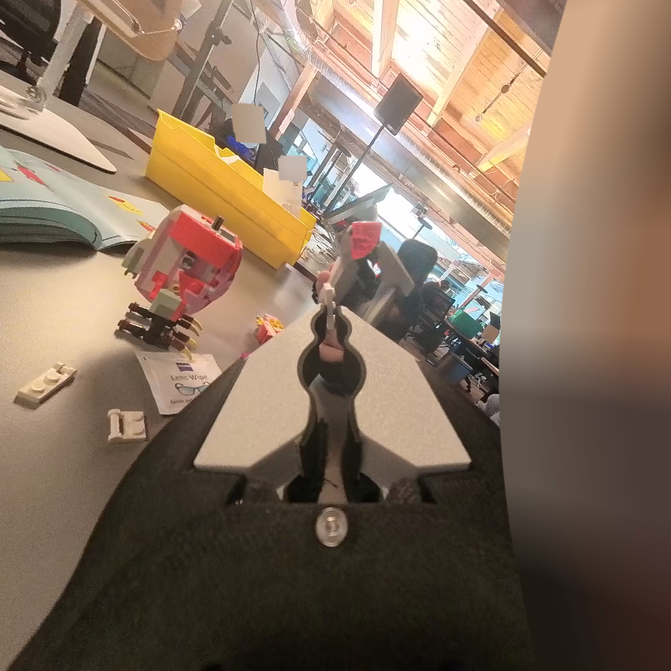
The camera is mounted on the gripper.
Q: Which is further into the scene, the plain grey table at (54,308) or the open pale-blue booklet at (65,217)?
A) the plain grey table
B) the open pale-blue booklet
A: B
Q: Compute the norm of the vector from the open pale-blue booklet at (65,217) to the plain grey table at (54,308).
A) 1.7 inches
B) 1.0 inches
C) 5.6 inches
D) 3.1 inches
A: D
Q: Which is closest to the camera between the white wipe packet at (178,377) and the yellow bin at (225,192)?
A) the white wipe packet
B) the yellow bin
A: A
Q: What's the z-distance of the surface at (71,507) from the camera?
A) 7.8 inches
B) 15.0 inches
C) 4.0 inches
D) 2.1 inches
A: C
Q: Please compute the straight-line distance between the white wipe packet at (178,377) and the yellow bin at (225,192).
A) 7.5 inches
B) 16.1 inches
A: B
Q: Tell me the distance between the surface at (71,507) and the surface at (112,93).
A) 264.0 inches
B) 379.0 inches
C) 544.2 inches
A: A
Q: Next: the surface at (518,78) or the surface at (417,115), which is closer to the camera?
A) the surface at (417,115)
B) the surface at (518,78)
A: B
